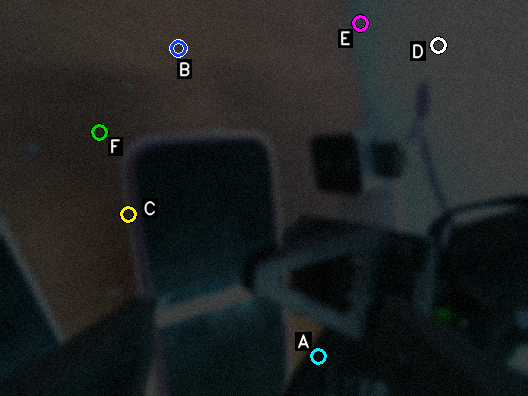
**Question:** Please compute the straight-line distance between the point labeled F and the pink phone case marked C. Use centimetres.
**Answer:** 7.5 cm

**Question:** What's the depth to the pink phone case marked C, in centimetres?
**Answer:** 12.9 cm

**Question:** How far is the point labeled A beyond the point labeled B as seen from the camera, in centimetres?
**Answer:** 15.1 cm

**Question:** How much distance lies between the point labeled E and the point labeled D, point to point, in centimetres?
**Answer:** 15.4 cm

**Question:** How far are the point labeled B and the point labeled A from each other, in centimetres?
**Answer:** 35.6 cm

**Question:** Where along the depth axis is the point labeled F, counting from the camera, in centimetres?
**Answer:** 17.7 cm

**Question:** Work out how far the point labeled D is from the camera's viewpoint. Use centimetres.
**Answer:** 58.1 cm

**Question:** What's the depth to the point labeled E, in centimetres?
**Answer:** 63.9 cm

